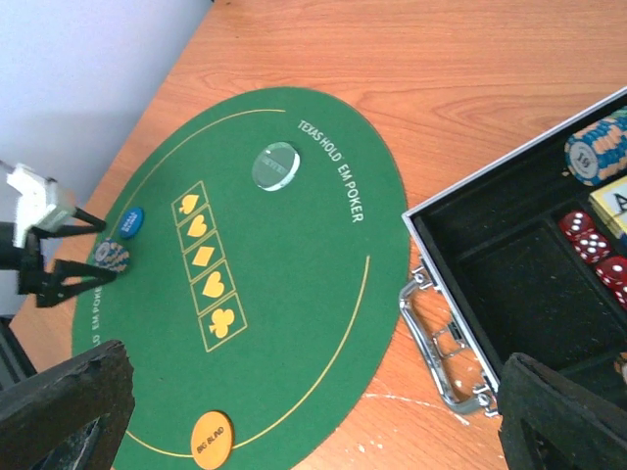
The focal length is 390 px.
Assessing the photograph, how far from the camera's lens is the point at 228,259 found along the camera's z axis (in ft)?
1.436

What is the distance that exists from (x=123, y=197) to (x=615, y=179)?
60.4 cm

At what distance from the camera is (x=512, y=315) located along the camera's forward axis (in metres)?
0.275

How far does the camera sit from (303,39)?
53.0 cm

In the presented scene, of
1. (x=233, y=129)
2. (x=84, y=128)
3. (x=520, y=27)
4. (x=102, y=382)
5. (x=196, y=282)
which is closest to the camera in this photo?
(x=102, y=382)

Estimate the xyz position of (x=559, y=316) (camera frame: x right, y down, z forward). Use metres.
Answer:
(0.170, 0.058, 0.262)

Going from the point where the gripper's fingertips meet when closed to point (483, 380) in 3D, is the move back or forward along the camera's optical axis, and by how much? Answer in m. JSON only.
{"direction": "forward", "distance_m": 0.179}

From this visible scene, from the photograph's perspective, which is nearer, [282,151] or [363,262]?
[363,262]

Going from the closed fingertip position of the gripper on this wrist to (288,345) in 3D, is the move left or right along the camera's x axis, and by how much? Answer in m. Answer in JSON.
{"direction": "left", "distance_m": 0.025}

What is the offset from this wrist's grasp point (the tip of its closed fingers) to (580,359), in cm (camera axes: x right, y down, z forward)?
(17.1, 4.9, 14.9)

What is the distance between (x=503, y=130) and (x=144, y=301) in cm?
44.4

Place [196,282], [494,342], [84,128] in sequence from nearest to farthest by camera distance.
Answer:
1. [494,342]
2. [196,282]
3. [84,128]

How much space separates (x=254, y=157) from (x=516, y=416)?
1.423 ft

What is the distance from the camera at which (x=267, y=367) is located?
1.188 feet

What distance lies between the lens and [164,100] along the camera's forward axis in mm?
652

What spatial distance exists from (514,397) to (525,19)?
411 mm

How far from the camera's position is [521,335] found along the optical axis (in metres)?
0.267

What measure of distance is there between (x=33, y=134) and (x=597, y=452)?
77.6 cm

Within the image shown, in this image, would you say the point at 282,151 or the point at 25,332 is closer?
the point at 282,151

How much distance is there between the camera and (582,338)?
0.821ft

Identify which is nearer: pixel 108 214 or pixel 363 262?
pixel 363 262

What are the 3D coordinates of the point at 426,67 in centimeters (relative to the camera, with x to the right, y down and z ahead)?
(12.2, -17.9, 40.9)

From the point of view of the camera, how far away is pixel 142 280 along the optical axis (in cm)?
49.7

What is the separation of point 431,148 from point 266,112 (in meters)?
0.234

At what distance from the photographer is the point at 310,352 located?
347mm

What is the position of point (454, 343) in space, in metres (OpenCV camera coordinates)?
(0.108, 0.084, 0.293)

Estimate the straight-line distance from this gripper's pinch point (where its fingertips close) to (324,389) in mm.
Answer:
254
